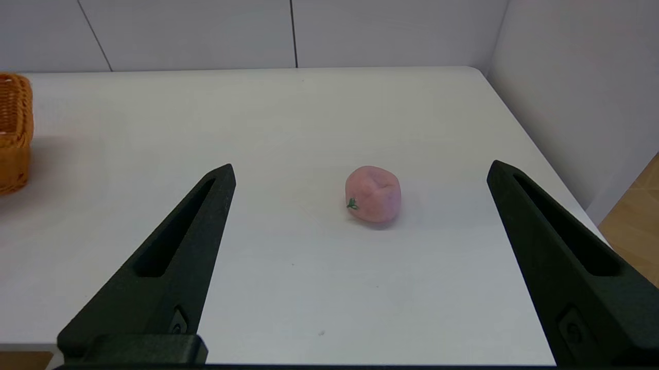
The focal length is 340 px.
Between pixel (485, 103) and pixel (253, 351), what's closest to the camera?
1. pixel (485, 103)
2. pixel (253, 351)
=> 2.
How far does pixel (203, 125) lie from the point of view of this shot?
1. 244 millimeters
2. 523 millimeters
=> 2.
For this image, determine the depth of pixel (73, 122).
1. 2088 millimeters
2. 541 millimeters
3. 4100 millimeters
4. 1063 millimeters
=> 2.
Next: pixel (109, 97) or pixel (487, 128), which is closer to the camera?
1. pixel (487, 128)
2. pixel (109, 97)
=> 1.
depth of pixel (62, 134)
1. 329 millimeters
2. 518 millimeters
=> 2.
